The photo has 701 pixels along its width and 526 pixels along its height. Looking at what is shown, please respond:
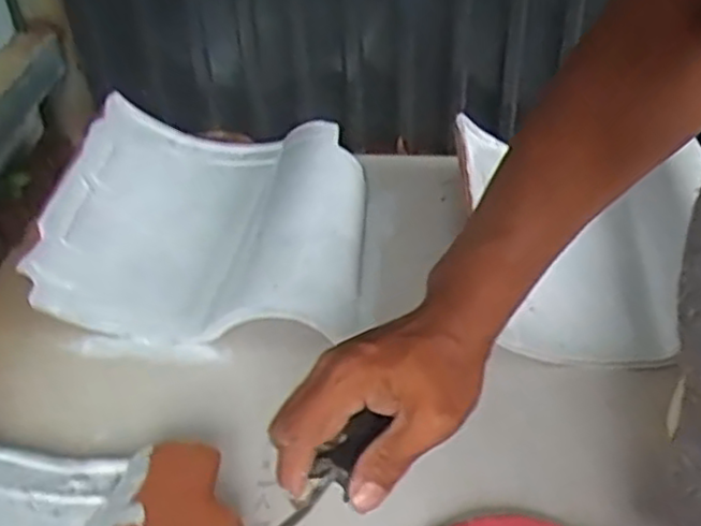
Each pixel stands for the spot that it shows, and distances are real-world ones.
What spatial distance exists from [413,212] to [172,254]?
267 mm

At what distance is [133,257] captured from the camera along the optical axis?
29.88 inches

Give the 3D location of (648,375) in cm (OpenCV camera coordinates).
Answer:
(26.7, 10.0, 67.8)

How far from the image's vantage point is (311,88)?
3.326 ft

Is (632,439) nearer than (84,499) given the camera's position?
No

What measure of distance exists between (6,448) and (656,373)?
543 mm

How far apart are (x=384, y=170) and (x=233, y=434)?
0.41m

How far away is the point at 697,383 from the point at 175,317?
0.51 m

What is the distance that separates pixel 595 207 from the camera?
0.42m

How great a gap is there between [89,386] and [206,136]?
391mm

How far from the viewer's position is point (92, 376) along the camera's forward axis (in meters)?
0.67

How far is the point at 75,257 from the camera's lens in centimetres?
73.1

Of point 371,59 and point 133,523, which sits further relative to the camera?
point 371,59

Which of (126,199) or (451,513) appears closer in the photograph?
(451,513)

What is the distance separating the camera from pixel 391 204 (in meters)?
0.86

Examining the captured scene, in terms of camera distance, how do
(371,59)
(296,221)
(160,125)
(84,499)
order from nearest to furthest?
(84,499)
(296,221)
(160,125)
(371,59)

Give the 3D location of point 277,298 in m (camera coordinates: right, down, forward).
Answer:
(-0.066, 0.033, 0.701)

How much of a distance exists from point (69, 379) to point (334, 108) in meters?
0.52

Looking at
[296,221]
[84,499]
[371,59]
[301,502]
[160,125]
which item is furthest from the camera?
[371,59]

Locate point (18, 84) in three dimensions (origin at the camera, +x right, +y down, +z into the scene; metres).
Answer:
(-0.347, -0.187, 0.815)

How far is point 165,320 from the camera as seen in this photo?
0.73 meters

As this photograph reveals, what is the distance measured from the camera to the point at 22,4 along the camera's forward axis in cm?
94.6

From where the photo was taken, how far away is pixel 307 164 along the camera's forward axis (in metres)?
0.88
